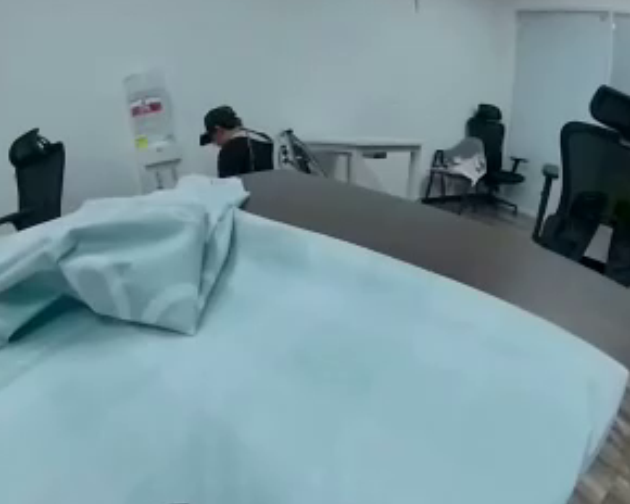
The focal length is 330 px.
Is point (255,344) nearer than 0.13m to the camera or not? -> Nope
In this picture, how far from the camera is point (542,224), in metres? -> 1.562m
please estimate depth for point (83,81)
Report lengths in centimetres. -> 182.4cm
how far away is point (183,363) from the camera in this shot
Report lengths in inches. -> 6.2in
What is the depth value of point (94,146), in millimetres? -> 1957mm
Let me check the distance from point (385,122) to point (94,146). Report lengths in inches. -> 95.8in
